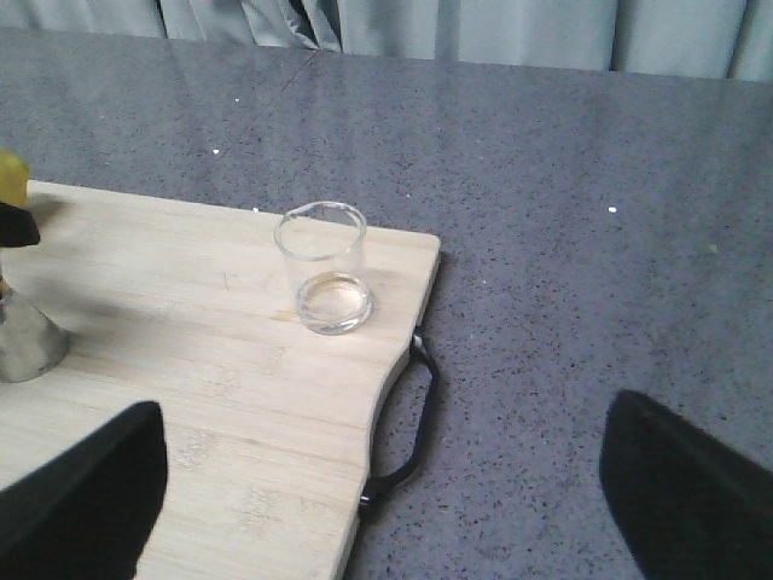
(1) In which lateral direction, left or right, does the lemon sit relative to the gripper?
Solution: left
(2) The black handle seen at (379, 486) is the target. How far do I shift sideways and vertically to align?
Solution: left by 4 millimetres, down by 113 millimetres
(3) I need the approach-axis distance from the fingertips to the black handle seen at (379, 486).
Solution: 122 millimetres
(4) After going 140 millimetres forward, am I still short of the lemon? Answer yes or no.
Solution: yes
